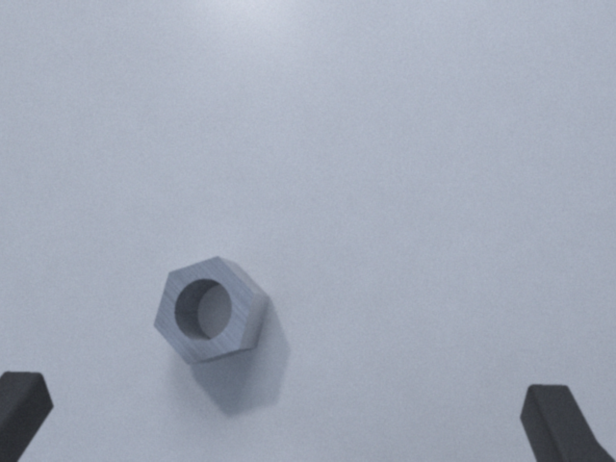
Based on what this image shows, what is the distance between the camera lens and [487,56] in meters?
0.144

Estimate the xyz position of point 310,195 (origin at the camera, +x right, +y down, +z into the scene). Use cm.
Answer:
(0.1, -1.0, 14.9)

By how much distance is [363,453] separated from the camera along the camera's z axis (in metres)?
0.130

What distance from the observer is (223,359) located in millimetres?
145

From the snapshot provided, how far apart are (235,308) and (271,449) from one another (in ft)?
0.131

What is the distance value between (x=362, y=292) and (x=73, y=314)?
0.091 metres

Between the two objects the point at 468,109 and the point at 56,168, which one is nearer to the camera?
the point at 468,109

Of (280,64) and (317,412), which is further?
(280,64)

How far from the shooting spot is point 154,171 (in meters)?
0.164

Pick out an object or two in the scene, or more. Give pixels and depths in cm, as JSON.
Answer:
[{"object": "nut", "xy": [187, 302], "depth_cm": 14.3}]

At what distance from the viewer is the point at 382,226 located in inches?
5.56

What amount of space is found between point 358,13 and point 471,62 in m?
0.039

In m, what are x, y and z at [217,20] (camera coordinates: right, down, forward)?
(-0.030, -0.071, 0.170)

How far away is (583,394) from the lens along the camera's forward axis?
0.120 m

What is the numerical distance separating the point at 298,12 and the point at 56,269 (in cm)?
11.4

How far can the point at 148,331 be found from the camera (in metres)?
0.152

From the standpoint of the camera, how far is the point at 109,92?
175mm
